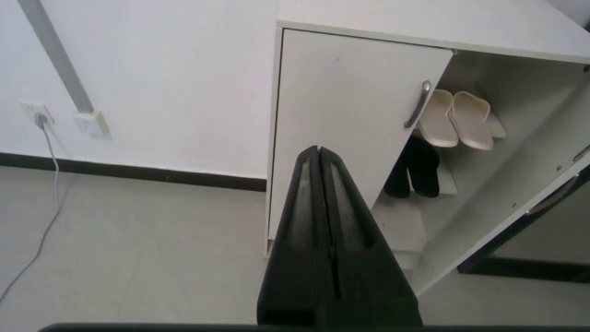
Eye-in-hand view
- depth of the surface at (x=329, y=88): 40.0 centimeters
- the surface at (x=529, y=200) camera distance: 49.3 centimeters
- the surface at (x=101, y=107) depth from viewpoint: 75.0 centimeters
- the surface at (x=210, y=149) to the surface at (x=103, y=39) dist: 34.7 centimeters
